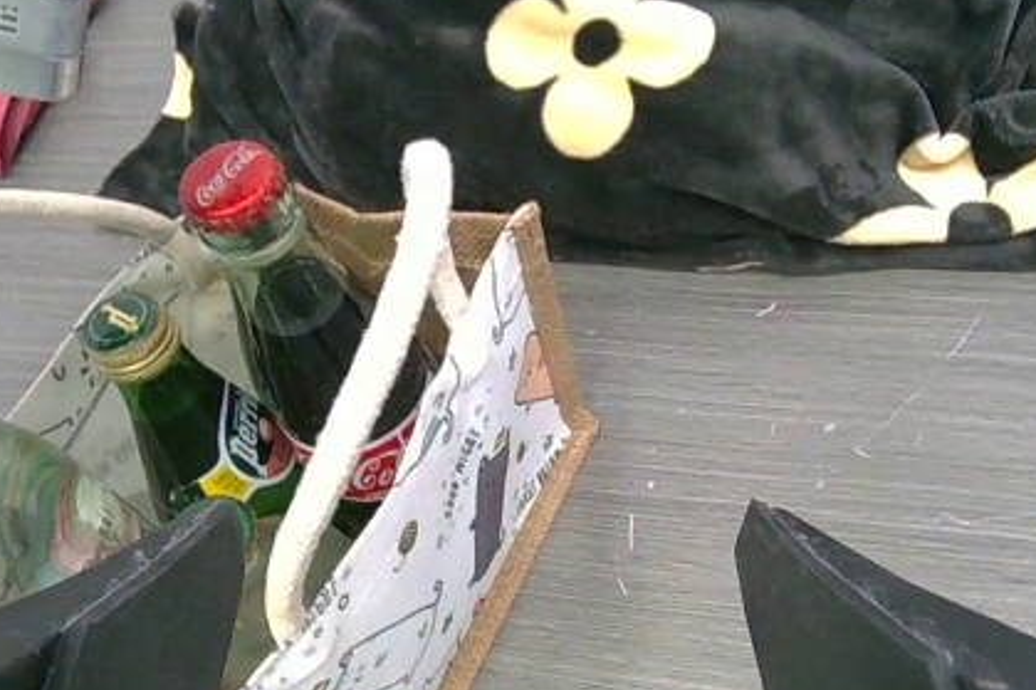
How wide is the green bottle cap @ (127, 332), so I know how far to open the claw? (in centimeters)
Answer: It's about 3.0 centimeters across.
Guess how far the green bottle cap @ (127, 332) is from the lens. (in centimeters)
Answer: Maybe 30.6 centimeters.
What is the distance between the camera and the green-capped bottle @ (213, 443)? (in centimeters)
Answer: 34.2 centimeters from the camera.
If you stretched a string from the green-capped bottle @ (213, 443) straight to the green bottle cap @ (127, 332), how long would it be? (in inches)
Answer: 2.1 inches or so.
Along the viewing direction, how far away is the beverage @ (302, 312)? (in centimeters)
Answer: Roughly 28.1 centimeters from the viewpoint.
